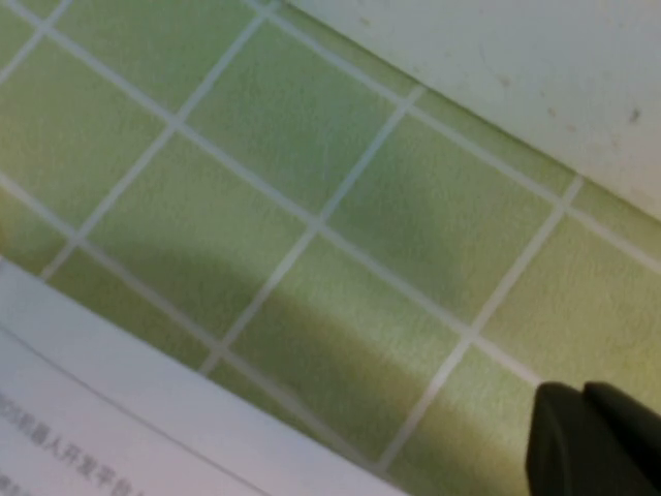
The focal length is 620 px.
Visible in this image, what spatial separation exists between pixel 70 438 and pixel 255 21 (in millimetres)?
132

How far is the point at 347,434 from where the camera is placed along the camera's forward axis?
0.16 m

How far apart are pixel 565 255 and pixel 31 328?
0.458 feet

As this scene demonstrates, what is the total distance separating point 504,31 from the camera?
152 mm

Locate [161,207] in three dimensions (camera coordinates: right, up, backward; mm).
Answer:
(-48, 15, -179)

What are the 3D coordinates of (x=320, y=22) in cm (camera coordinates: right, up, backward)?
(-0.3, 7.4, -19.5)

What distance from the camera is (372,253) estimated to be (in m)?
0.17

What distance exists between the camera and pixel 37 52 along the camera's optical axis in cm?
19.3

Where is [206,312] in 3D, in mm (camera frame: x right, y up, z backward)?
(-33, -14, -170)

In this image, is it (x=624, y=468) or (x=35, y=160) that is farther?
(x=35, y=160)

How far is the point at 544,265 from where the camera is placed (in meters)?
0.17

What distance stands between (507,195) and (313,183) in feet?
0.18

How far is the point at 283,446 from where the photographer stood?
13.6 cm

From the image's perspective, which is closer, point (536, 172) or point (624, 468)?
point (624, 468)

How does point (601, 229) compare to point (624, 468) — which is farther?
point (601, 229)

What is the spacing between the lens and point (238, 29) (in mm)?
195

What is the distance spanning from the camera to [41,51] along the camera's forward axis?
0.19 meters

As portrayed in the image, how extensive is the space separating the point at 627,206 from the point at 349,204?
0.258ft

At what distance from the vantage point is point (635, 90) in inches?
5.65

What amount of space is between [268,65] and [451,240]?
0.08m

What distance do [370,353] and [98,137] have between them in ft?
0.33
